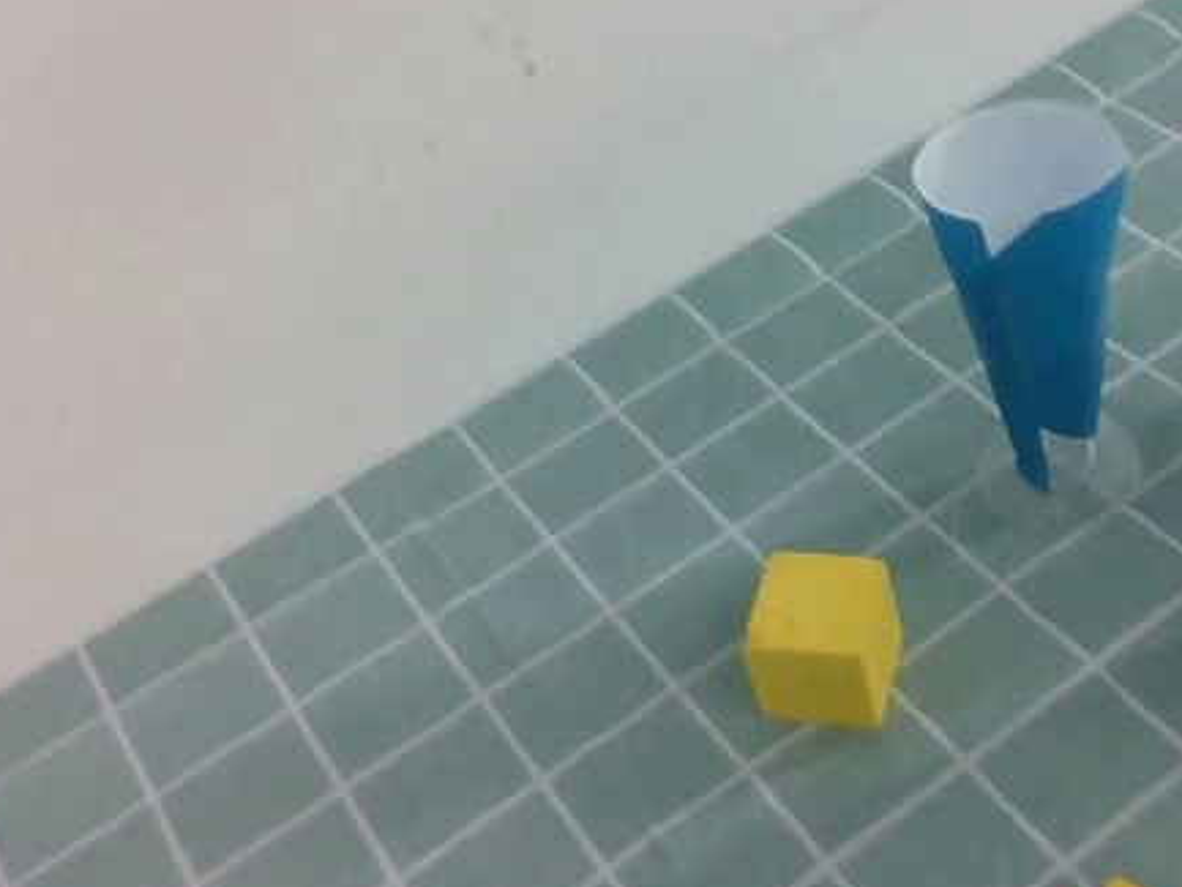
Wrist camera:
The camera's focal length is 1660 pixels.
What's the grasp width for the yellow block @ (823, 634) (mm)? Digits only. 46
